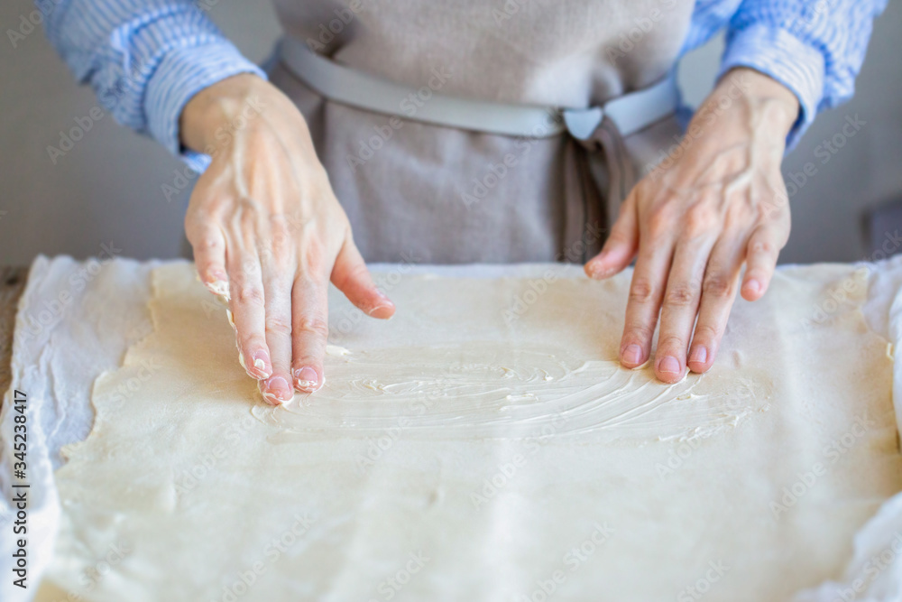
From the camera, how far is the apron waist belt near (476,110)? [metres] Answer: About 0.693 metres.
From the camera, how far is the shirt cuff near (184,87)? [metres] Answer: About 0.643 metres.
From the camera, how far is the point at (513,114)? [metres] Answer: About 0.692 metres.
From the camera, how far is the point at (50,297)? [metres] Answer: About 0.634 metres.
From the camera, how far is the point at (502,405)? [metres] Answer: About 0.526 metres.
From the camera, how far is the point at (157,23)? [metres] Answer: About 0.648 metres.
